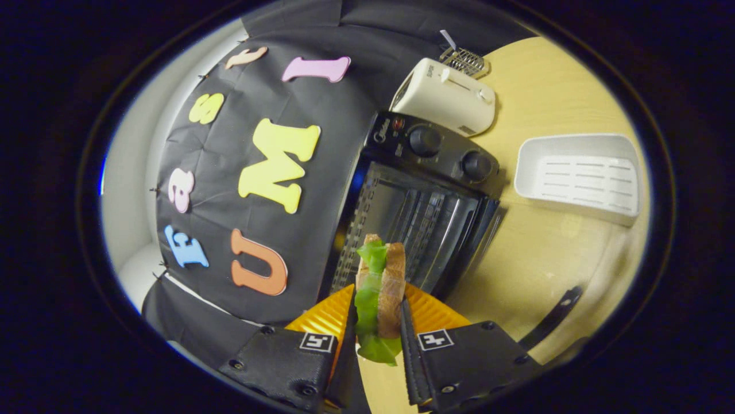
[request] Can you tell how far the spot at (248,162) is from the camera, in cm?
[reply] 59.0 cm
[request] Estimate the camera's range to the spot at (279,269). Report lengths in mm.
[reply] 665 mm
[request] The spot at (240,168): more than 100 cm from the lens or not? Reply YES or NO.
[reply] NO
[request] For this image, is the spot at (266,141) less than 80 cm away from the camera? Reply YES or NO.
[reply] YES
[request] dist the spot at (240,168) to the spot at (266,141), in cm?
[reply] 17.2 cm
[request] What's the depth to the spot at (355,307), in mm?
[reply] 100 mm
